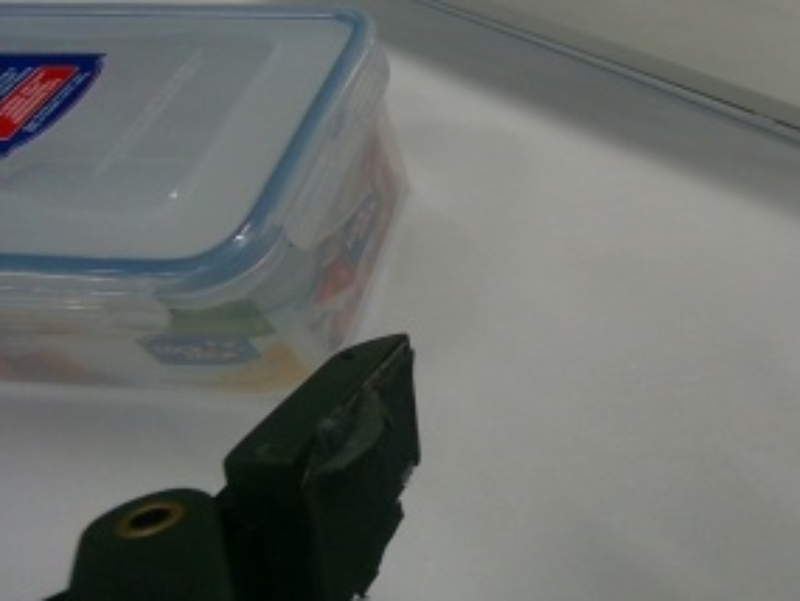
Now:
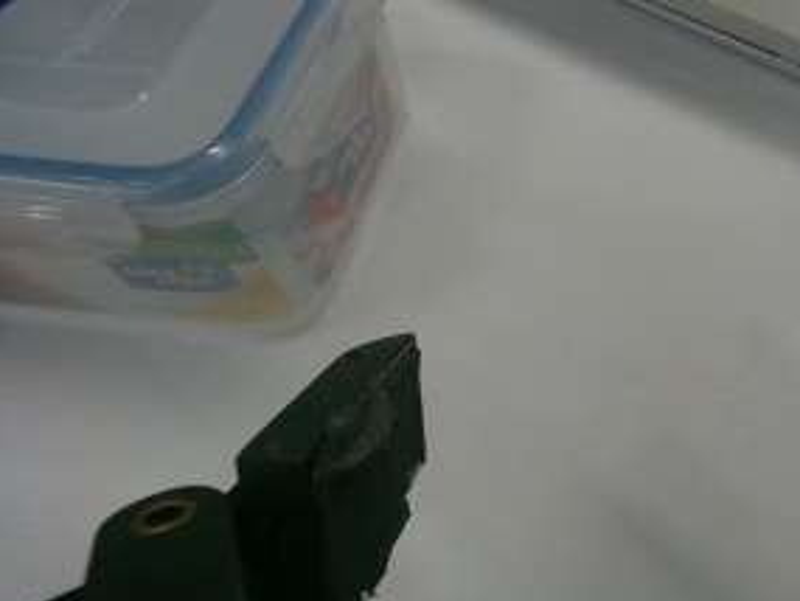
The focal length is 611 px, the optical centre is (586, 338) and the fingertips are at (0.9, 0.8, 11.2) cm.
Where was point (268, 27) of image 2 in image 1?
[282, 125]
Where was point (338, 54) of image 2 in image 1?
[342, 144]
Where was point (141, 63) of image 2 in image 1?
[175, 163]
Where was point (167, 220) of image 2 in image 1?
[194, 303]
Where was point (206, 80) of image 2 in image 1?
[229, 176]
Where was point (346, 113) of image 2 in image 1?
[352, 194]
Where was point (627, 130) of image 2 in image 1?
[615, 190]
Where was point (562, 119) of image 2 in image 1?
[554, 183]
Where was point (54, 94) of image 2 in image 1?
[98, 197]
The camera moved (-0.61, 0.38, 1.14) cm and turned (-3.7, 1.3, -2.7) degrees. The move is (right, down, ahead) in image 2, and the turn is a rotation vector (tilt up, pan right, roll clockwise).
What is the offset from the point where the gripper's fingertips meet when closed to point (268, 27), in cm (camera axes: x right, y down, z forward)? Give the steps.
Match in image 1: (282, 125)
Lens distortion: small
With the camera's turn undone = (282, 125) rotated by (3.7, -1.3, 2.7) degrees = (268, 62)
Parallax in y = 62 − 27 = 35 px
Pixels from centre = 62 − 338 = -276 px
Depth = (focal length × move down − pixels from centre × move ahead) / parallax = (611 × 0.38 − (-276) × 1.14) / 35 = (232.18 − (-314.64)) / 35 = 546.82 / 35 = 15.6 cm
Right of the camera = (x − centre x) × depth / focal length = (268 − 586) × 15.6 / 611 = -8.1 cm
Down from the camera = (y − centre y) × depth / focal length = (27 − 338) × 15.6 / 611 = -7.9 cm
Offset = (right, down, depth) − fingertips = (-8.1, -7.9, 15.6) − (0.9, 0.8, 11.2) = (-9.0, -8.7, 4.4) cm
Between the fingers? no
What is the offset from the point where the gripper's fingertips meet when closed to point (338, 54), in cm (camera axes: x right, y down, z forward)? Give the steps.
Match in image 1: (342, 144)
Lens distortion: small
With the camera's turn undone = (342, 144) rotated by (3.7, -1.3, 2.7) degrees = (330, 85)
Parallax in y = 85 − 54 = 31 px
Pixels from centre = 85 − 338 = -253 px
Depth = (focal length × move down − pixels from centre × move ahead) / parallax = (611 × 0.38 − (-253) × 1.14) / 31 = (232.18 − (-288.42)) / 31 = 520.6 / 31 = 16.8 cm
Right of the camera = (x − centre x) × depth / focal length = (338 − 586) × 16.8 / 611 = -6.8 cm
Down from the camera = (y − centre y) × depth / focal length = (54 − 338) × 16.8 / 611 = -7.8 cm
Offset = (right, down, depth) − fingertips = (-6.8, -7.8, 16.8) − (0.9, 0.8, 11.2) = (-7.7, -8.6, 5.6) cm
Between the fingers? no
